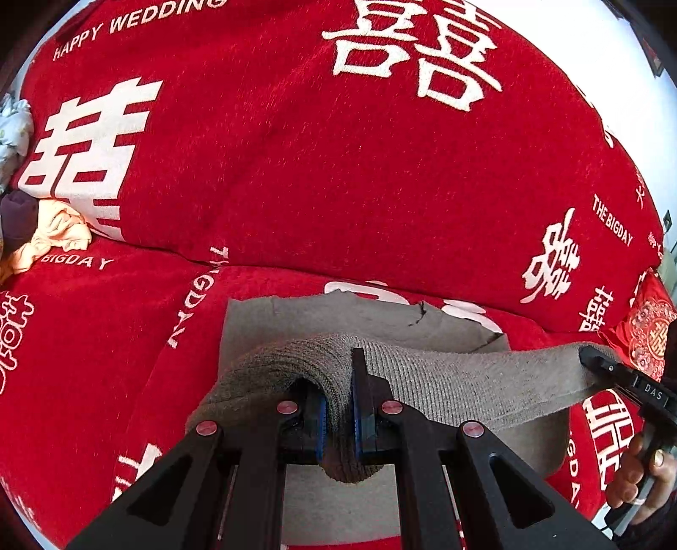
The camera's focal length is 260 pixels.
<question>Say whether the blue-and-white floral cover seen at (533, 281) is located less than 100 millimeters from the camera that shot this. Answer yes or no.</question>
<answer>no blue-and-white floral cover in this image</answer>
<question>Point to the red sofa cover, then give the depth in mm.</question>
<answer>(296, 191), 307 millimeters</answer>
